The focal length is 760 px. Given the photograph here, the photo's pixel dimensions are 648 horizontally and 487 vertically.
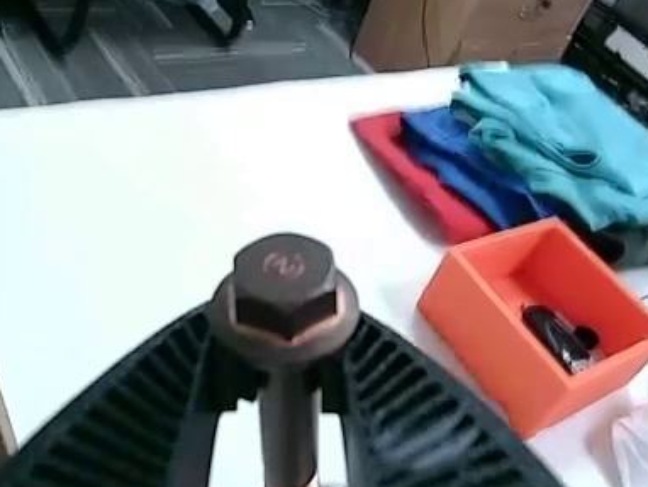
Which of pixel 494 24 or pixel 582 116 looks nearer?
pixel 582 116

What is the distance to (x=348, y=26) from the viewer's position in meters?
2.132

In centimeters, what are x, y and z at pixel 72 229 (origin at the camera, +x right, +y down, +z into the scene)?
(-13.8, -0.8, 41.9)

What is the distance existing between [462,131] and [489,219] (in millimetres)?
80

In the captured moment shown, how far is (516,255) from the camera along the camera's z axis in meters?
0.483

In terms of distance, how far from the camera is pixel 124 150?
474 millimetres

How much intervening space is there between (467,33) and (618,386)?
149.2 centimetres

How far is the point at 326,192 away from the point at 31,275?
197 mm

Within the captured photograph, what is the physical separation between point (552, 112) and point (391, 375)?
0.515m

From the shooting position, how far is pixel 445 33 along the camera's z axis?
184.0 cm

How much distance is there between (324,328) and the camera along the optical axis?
11.6cm

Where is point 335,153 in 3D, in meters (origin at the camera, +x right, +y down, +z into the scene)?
(0.008, -0.064, 0.539)

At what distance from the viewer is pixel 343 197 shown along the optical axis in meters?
0.509

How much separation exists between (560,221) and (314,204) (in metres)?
0.159

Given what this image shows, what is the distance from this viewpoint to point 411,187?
1.705 feet

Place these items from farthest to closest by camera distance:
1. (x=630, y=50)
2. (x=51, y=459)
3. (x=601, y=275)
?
(x=630, y=50) → (x=601, y=275) → (x=51, y=459)

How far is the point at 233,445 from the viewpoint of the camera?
0.364 meters

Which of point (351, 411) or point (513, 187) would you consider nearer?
point (351, 411)

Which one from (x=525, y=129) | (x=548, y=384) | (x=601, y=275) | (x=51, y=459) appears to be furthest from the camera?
(x=525, y=129)

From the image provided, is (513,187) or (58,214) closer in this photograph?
(58,214)

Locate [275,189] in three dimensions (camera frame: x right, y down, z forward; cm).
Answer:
(-3.1, -3.5, 49.4)

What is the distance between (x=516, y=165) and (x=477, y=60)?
4.937ft

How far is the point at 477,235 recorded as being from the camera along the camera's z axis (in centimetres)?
49.8
